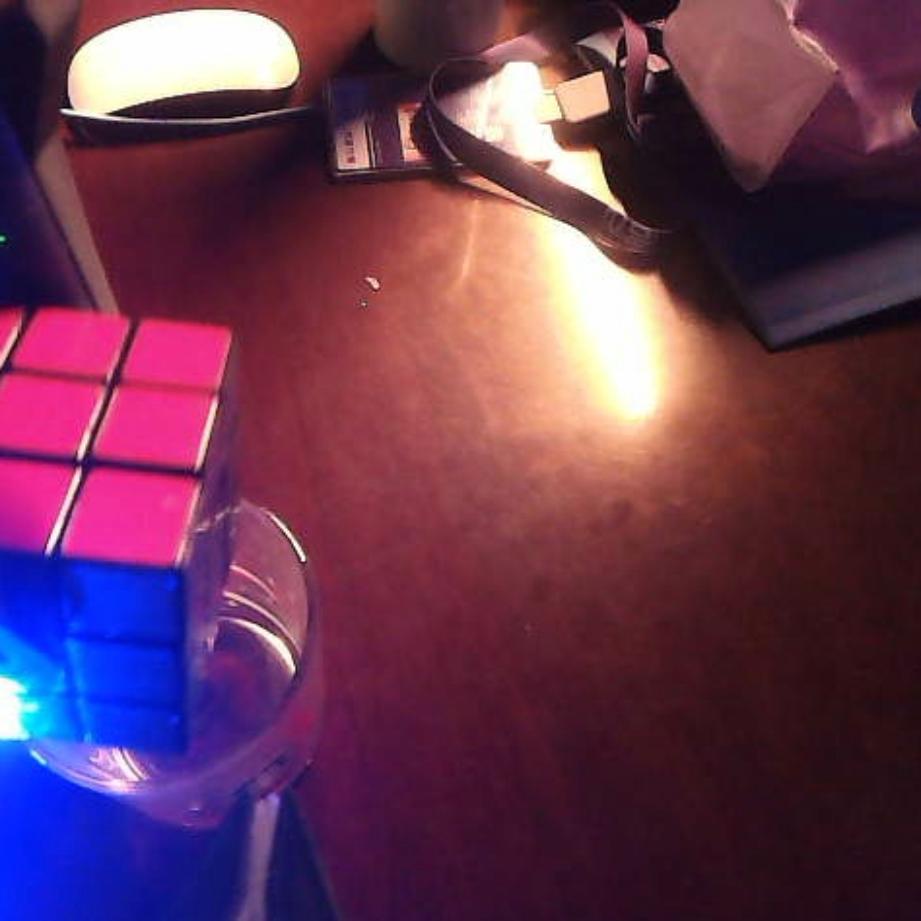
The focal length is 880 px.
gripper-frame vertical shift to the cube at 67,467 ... Up 0.7 cm.
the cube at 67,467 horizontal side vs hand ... Left.
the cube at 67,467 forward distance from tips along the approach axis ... 5.7 cm.
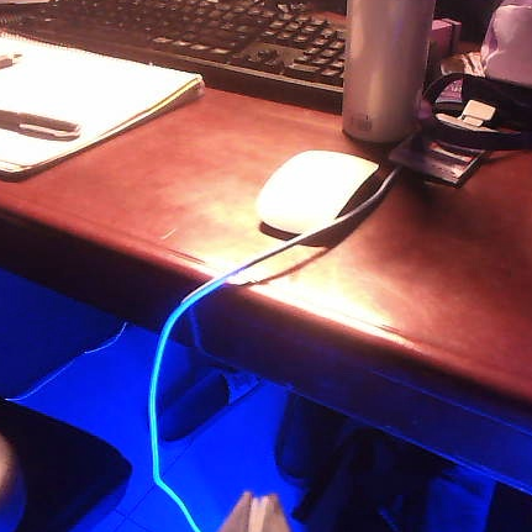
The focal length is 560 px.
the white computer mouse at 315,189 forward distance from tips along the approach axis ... 28.7 cm.
